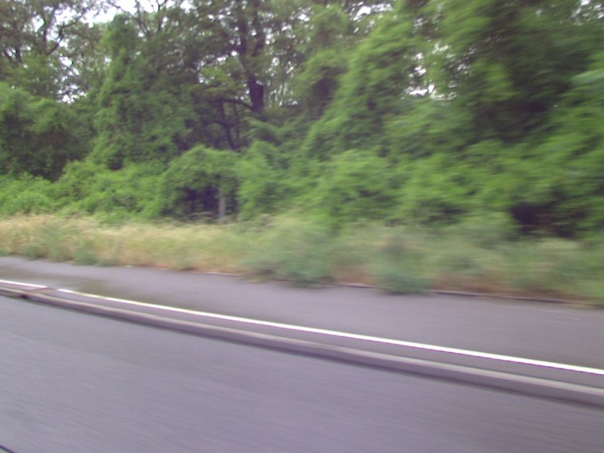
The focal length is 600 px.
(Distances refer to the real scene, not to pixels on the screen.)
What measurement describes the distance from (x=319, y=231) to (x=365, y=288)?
2.23 metres

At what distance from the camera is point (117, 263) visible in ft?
43.2

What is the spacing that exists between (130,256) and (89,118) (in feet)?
62.6

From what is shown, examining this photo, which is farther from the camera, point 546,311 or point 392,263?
point 392,263

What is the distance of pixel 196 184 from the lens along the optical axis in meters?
19.2

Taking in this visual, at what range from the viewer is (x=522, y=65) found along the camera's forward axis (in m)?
12.4

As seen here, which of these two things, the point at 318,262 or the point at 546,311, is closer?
the point at 546,311

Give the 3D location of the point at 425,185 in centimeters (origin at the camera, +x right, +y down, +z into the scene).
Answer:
(249, -82, 1244)

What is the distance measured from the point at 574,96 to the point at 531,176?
5.89 feet

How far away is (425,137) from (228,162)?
25.5ft

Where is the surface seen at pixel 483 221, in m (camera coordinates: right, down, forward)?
(3.06, -0.09, 10.42)

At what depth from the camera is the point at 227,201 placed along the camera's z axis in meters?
19.2

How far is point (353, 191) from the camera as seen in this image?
12700 mm

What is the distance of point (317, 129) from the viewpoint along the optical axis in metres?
19.8

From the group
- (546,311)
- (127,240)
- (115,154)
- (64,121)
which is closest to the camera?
(546,311)

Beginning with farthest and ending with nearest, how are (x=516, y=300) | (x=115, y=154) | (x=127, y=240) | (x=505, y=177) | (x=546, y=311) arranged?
(x=115, y=154), (x=127, y=240), (x=505, y=177), (x=516, y=300), (x=546, y=311)

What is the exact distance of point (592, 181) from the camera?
31.5 ft

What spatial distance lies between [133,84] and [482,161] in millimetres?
17757

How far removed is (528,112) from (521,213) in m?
3.70

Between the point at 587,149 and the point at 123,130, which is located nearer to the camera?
the point at 587,149

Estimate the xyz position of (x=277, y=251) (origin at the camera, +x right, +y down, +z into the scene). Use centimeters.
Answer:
(-41, 40, 974)

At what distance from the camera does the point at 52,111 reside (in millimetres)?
28316

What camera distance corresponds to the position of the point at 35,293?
10028 millimetres
